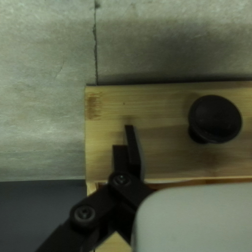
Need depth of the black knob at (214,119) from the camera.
around 15.8 cm
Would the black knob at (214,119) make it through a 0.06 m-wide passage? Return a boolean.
true
